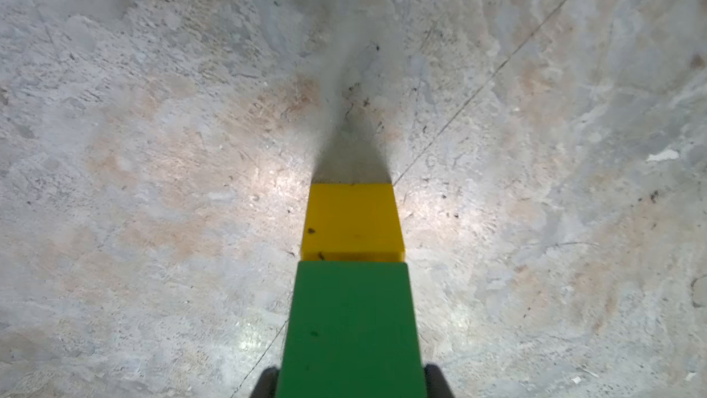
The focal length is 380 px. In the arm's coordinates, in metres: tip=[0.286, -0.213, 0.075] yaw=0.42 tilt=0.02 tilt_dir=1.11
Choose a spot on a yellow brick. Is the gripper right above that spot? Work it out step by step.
Yellow brick: pixel (352, 219)
Where the gripper would land: (351, 381)
Gap right in the picture ≈ 0.001 m
Gap up in the picture ≈ 0.015 m
Picture right, in the arm's axes = (cos(yaw), sin(yaw)) = (cos(0.42), sin(0.42)) = (0.913, 0.408)
Picture up, in the arm's axes = (-sin(yaw), cos(yaw)) = (-0.408, 0.913)
Move = gap right · picture right + gap up · picture up = 0.001 · (0.913, 0.408) + 0.015 · (-0.408, 0.913) = (-0.005, 0.014) m
Goal = tip + move = (0.286, -0.213) + (-0.005, 0.014) = (0.281, -0.199) m
Length of the move = √((-0.005)² + 0.014²) = 0.015 m
Lined up (within 0.02 m)? 0.015 < 0.02, so yes
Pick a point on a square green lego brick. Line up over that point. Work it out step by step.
Square green lego brick: pixel (352, 382)
Where the gripper would land: (351, 381)
Gap right in the picture ≈ 0.000 m
Gap up in the picture ≈ 0.012 m
Picture right, in the arm's axes = (cos(yaw), sin(yaw)) = (cos(0.42), sin(0.42)) = (0.913, 0.408)
Picture up, in the arm's axes = (-sin(yaw), cos(yaw)) = (-0.408, 0.913)
Move = gap right · picture right + gap up · picture up = 0.000 · (0.913, 0.408) + 0.012 · (-0.408, 0.913) = (-0.005, 0.011) m
Goal = tip + move = (0.286, -0.213) + (-0.005, 0.011) = (0.281, -0.202) m
Length of the move = √((-0.005)² + 0.011²) = 0.012 m
Already lined up (within 0.02 m)? 0.012 < 0.02, so yes
